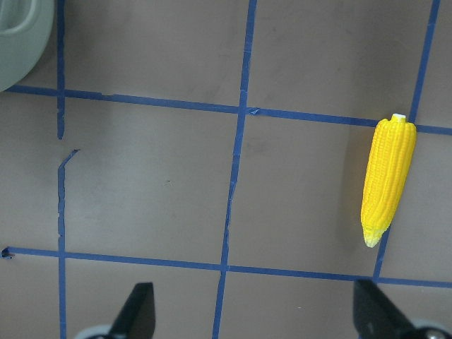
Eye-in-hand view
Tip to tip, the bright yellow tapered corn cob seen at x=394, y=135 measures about 18.6 centimeters.
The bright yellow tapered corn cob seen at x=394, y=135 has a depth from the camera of 41.4 centimeters.
